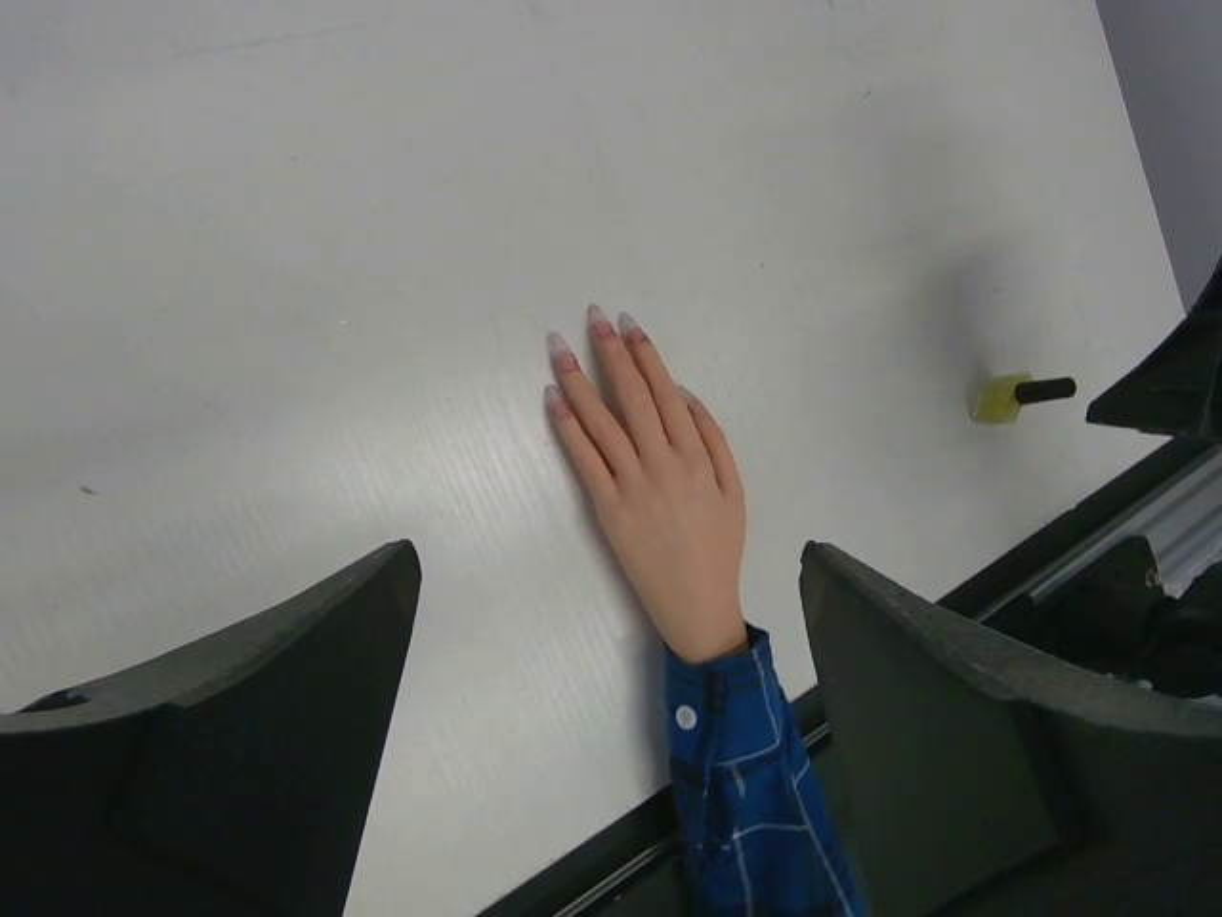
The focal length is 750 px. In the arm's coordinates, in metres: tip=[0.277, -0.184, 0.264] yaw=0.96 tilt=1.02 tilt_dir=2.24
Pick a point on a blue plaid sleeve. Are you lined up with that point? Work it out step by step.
Blue plaid sleeve: pixel (760, 849)
Going straight down, the gripper lands at: (404, 535)
Gap right in the picture ≈ 0.190 m
Gap up in the picture ≈ -0.176 m
Picture right, in the arm's axes = (cos(yaw), sin(yaw)) = (cos(0.96), sin(0.96)) = (0.574, 0.819)
Picture up, in the arm's axes = (-sin(yaw), cos(yaw)) = (-0.819, 0.574)
Move = gap right × picture right + gap up × picture up = 0.190 × (0.574, 0.819) + (-0.176) × (-0.819, 0.574) = (0.253, 0.055) m
Target = tip + move = (0.277, -0.184) + (0.253, 0.055) = (0.530, -0.129) m
Distance to move = √(0.253² + 0.055²) = 0.259 m
Lined up (within 0.02 m)? 0.259 ≥ 0.02, so no
